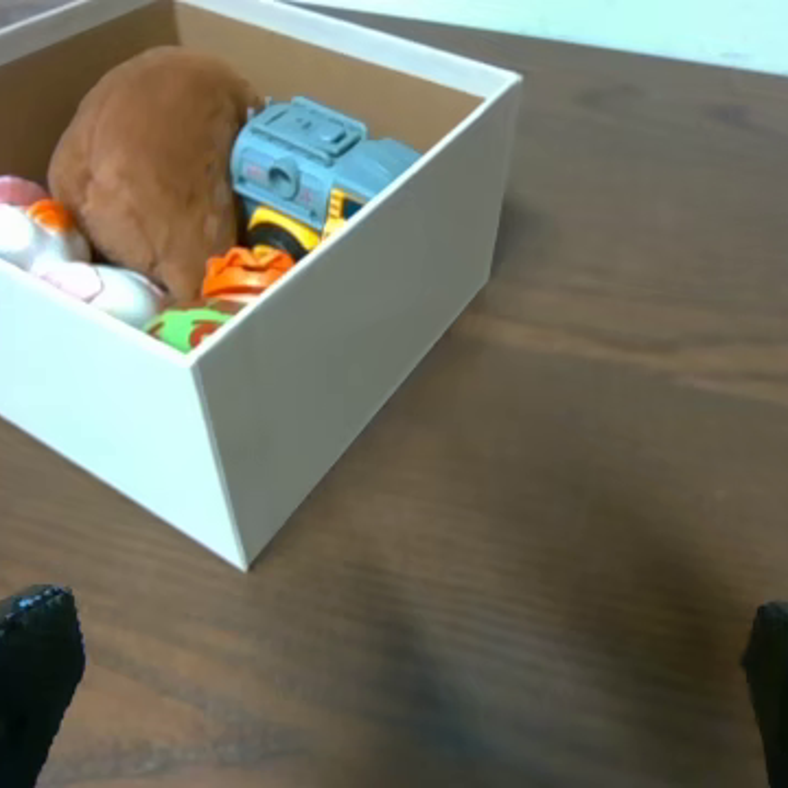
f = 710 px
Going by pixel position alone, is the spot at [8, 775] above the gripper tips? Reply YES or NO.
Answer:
NO.
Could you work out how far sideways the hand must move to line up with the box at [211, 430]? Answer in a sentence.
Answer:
My estimate is 51 mm left.
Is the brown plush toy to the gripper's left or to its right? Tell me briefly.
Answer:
Confirmed: left.
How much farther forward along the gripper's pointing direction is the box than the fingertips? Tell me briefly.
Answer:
90 mm along the approach axis.
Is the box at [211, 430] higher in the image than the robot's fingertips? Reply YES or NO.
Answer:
YES.
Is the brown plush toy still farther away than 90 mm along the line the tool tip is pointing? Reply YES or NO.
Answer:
YES
